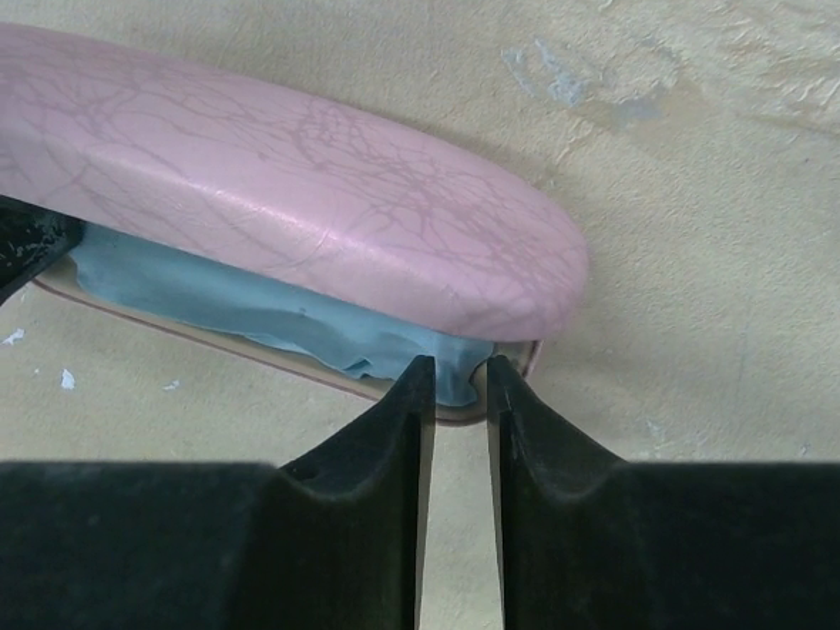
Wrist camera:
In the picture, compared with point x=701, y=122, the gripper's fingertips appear lower.
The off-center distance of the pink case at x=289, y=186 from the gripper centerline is 1.1 in left.
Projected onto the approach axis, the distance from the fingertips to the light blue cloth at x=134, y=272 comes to 1.2 in.
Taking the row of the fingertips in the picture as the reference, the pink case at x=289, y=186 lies above it.
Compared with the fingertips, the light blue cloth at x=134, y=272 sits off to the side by 3.8 in left.
